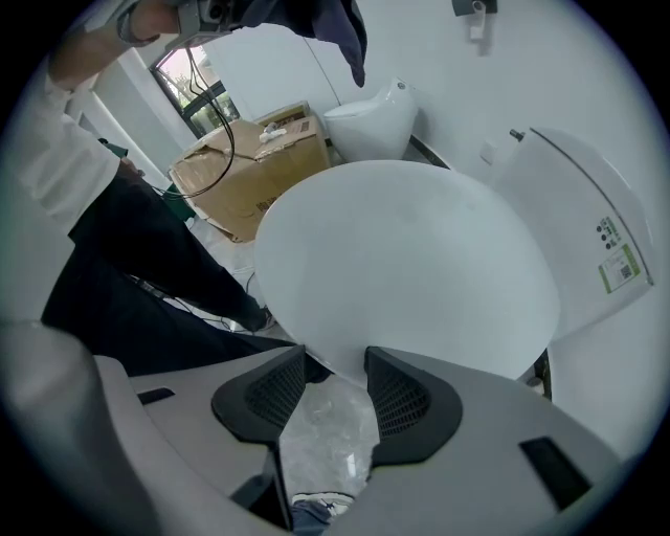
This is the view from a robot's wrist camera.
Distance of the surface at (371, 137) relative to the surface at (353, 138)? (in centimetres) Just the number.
12.0
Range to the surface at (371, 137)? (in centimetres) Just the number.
86.2
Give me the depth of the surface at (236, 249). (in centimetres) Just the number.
93.3
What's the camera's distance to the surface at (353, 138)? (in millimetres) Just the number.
887
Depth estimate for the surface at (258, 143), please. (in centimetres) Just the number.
66.4
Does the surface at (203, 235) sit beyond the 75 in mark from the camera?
no
